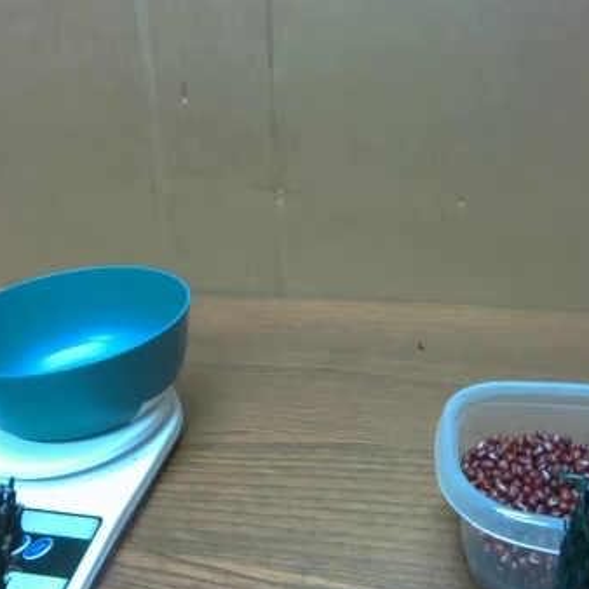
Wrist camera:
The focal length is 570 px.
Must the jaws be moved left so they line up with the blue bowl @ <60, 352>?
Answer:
Yes
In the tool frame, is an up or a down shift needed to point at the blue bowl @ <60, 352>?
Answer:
Down
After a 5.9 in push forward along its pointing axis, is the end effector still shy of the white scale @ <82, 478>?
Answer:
Yes
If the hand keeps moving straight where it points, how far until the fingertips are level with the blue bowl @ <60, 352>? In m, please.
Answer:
Around 0.321 m
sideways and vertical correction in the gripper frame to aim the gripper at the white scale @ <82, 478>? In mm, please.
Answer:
Left 134 mm, down 170 mm
